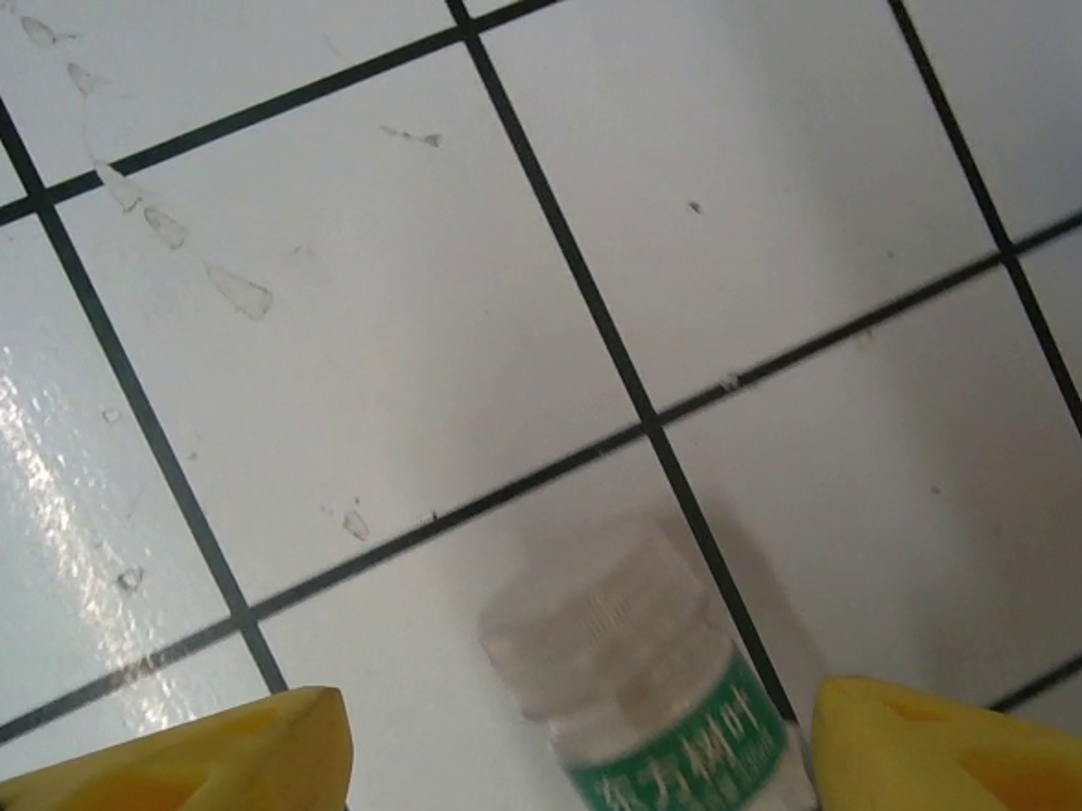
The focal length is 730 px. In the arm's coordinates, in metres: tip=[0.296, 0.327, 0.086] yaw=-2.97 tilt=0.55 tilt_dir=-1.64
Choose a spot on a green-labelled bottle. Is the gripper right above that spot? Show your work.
Green-labelled bottle: pixel (646, 728)
Spot straight below the gripper: (551, 665)
Offset right in the image ≈ 0.015 m
Offset up in the image ≈ -0.010 m
Image right, in the arm's axes = (cos(yaw), sin(yaw)) = (cos(-2.97), sin(-2.97)) = (-0.985, -0.171)
Image up, in the arm's axes = (-sin(yaw), cos(yaw)) = (0.171, -0.985)
Move = offset right × image right + offset up × image up = 0.015 × (-0.985, -0.171) + (-0.010) × (0.171, -0.985) = (-0.016, 0.007) m
New position = tip + move = (0.296, 0.327) + (-0.016, 0.007) = (0.280, 0.334) m
Length of the move = √((-0.016)² + 0.007²) = 0.017 m
Lined up (within 0.02 m)? 0.017 < 0.02, so yes
